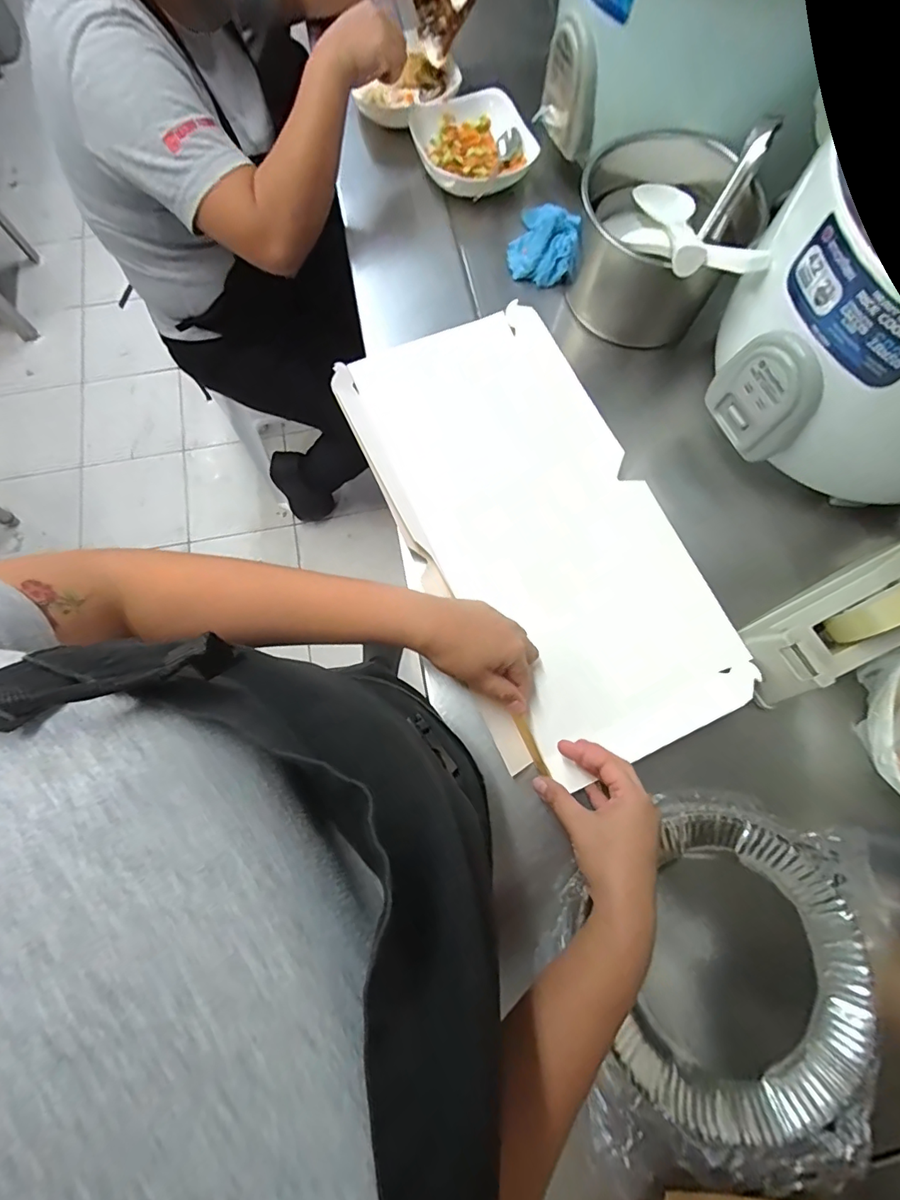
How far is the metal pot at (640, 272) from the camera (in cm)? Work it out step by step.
Opposite edges: (669, 130), (669, 345)
True span: about 25.5 cm
Span in the image = 345 - 130 = 215 px
Focal length: about 490 px
Depth = focal length * true span / span in the image = 490 * 25.5 / 215 = 58.1 cm
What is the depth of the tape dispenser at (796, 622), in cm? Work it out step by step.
Opposite edges: (739, 635), (899, 546)
True span: about 17.2 cm
Span in the image = sqrt((899 - 739)^2 + (635 - 546)^2) = 183 px
Depth = focal length * true span / span in the image = 490 * 17.2 / 183 = 46.1 cm
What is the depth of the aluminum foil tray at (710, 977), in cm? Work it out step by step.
Opposite edges: (741, 801), (741, 1191)
True span: about 32.5 cm
Span in the image = 1191 - 801 = 390 px
Depth = focal length * true span / span in the image = 490 * 32.5 / 390 = 40.8 cm
